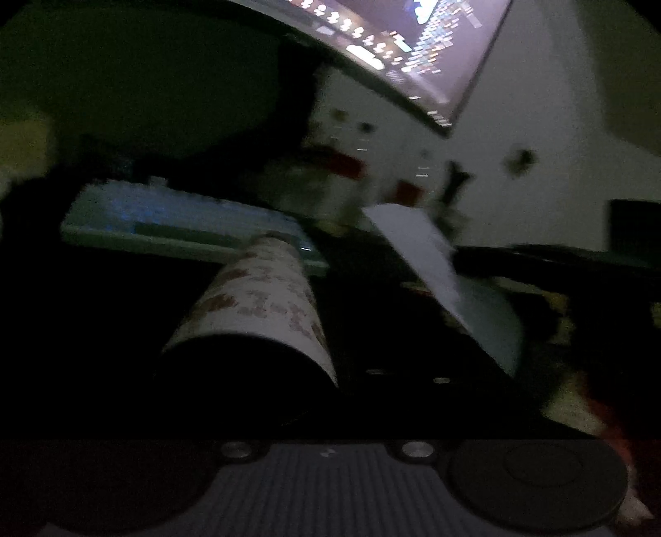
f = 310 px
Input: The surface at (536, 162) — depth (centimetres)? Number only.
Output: 87.1
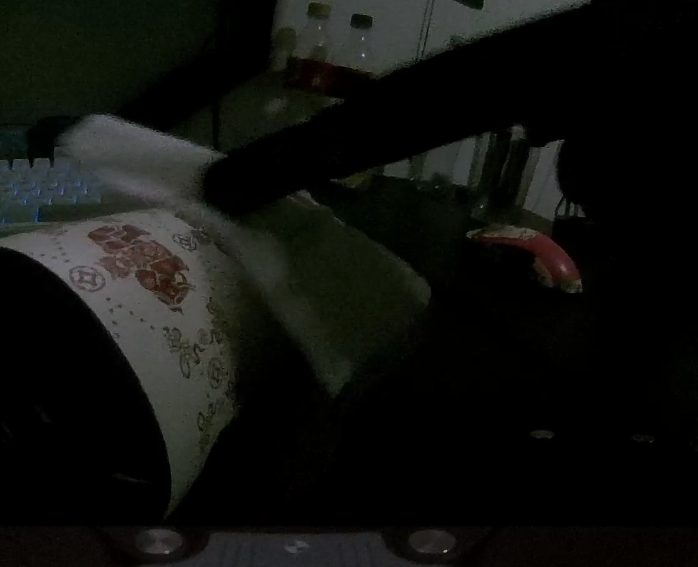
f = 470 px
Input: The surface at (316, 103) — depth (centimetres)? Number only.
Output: 53.3
